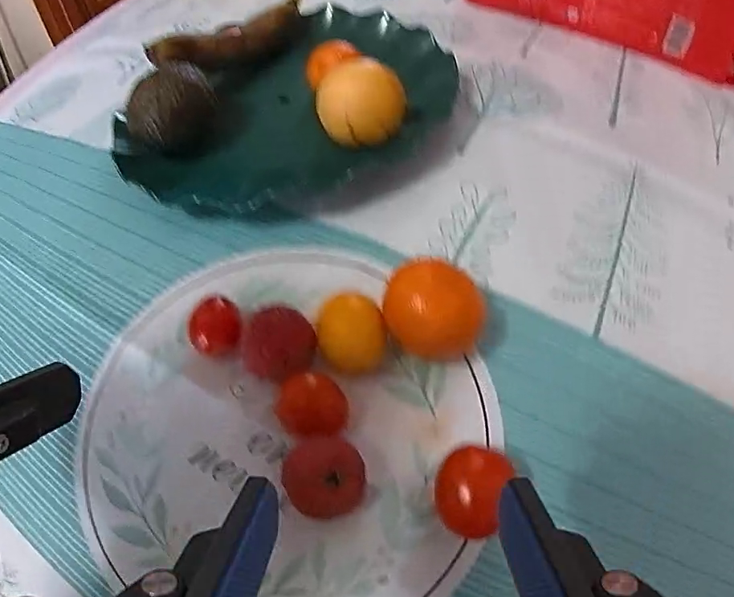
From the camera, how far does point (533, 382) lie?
0.693 feet

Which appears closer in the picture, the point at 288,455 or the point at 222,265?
the point at 288,455

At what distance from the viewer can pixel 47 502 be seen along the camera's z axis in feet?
0.63

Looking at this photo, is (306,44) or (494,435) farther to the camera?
(306,44)

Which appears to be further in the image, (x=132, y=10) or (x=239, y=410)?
(x=132, y=10)

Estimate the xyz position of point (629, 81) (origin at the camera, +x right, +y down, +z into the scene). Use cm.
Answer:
(21.6, -19.1, 34.4)

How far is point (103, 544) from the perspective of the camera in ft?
0.59

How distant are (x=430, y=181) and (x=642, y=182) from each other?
5.52 inches

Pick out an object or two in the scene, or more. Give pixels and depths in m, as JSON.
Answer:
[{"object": "orange", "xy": [434, 307], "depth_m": 0.194}, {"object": "white plate", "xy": [145, 530], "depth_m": 0.185}, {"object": "darker red fruit", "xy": [324, 476], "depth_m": 0.169}, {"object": "yellow fruit", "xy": [362, 100], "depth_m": 0.261}]

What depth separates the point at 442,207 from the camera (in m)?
0.27

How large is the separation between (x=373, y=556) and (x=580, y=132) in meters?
0.29

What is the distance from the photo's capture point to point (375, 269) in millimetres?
249

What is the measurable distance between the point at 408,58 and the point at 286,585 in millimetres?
341

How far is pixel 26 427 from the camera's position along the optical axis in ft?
0.34

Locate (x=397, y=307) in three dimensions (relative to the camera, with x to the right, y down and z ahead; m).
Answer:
(0.013, 0.004, 0.200)

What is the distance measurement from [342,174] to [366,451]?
144 mm

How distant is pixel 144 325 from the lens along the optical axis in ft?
0.79

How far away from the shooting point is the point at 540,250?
0.25 metres
